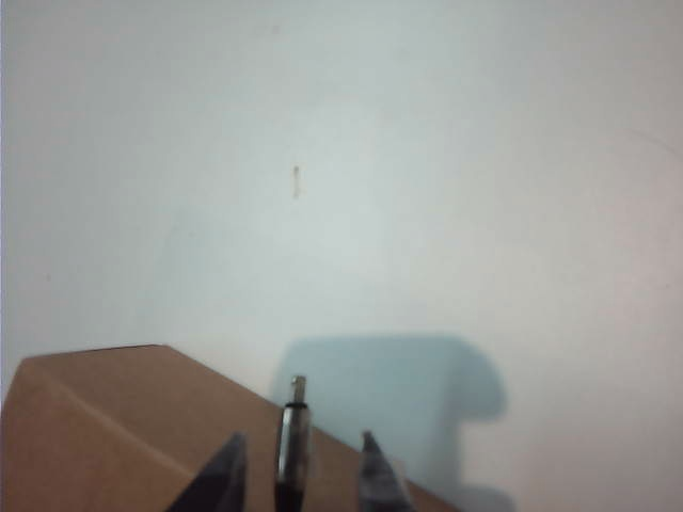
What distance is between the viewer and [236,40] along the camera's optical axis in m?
0.222

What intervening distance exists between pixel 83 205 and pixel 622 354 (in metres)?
0.240

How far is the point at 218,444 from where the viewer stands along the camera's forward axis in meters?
0.147

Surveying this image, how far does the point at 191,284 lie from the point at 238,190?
0.046 m

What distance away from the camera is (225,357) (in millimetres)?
203

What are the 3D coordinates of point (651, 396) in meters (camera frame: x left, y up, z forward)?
(-0.094, -0.044, 0.152)

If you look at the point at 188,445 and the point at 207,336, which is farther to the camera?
the point at 207,336

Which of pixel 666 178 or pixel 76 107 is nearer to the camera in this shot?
pixel 666 178

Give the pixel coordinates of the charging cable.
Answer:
(294,432)

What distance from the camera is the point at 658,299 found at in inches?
6.10

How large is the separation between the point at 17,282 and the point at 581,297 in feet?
0.854

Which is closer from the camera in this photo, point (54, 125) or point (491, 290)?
point (491, 290)

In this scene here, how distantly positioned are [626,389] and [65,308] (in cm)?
23.9

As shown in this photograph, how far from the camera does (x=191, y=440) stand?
0.143 metres

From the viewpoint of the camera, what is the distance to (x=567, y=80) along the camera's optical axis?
0.567ft

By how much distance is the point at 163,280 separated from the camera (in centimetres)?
21.8

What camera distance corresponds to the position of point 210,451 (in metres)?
0.141

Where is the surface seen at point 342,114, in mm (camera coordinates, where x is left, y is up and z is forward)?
(4, 59, 200)
